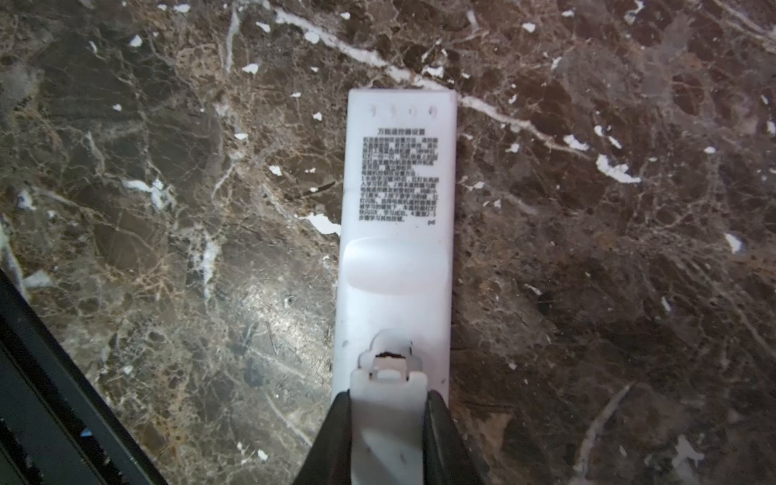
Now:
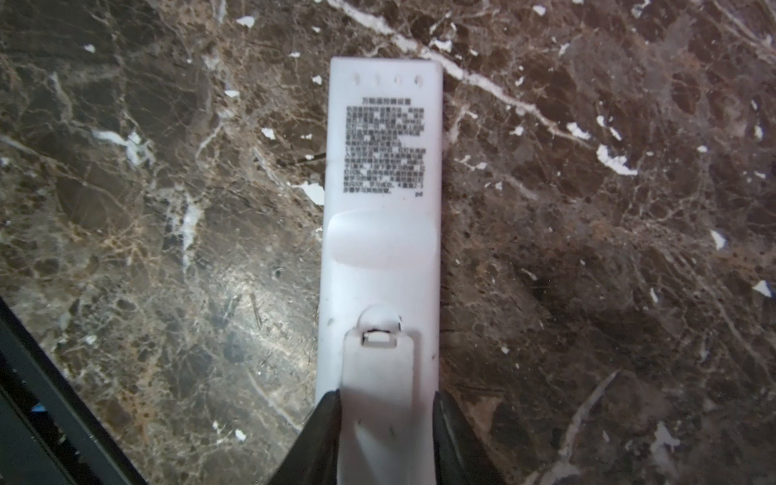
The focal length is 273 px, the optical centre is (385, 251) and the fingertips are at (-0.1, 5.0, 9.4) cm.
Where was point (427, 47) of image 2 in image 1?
[420, 75]
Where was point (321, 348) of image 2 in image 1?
[335, 369]
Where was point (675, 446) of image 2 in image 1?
[700, 461]
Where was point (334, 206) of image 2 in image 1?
[350, 234]
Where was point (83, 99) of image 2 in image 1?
[113, 153]
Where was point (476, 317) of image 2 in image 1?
[482, 335]
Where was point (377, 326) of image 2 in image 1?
[389, 350]
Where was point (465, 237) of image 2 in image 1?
[467, 256]
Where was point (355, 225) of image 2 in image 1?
[369, 252]
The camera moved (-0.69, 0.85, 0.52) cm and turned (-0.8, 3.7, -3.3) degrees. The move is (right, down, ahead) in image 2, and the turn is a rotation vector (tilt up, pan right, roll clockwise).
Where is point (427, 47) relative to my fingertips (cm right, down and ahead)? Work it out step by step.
In image 1: (420, 75)
Lens distortion: small
Corrected for the turn = (420, 75) rotated by (0.8, -3.7, 3.3) degrees = (413, 73)
Parallax in y = 73 - 47 = 26 px
Pixels from centre = 73 - 251 = -178 px
Depth = (focal length × move down - pixels from centre × move ahead) / parallax = (273 × 0.85 - (-178) × 0.52) / 26 = (232.05 - (-92.56)) / 26 = 324.61 / 26 = 12.5 cm
Right of the camera ≈ 2.0 cm
Down from the camera ≈ -8.8 cm
From the fingertips = (right, down, depth) - fingertips = (2.0, -8.8, 12.5) - (-0.1, 5.0, 9.4) = (2.1, -13.8, 3.1) cm
Between the fingers? no
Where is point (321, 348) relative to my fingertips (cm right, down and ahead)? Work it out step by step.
In image 1: (335, 369)
Lens distortion: small, but non-square pixels can throw off triangulation
Depth by eye ≈ 10.6 cm
Right of the camera ≈ -2.5 cm
Down from the camera ≈ 3.5 cm
From the fingertips = (right, down, depth) - fingertips = (-2.5, 3.5, 10.6) - (-0.1, 5.0, 9.4) = (-2.4, -1.5, 1.2) cm
Between the fingers? no
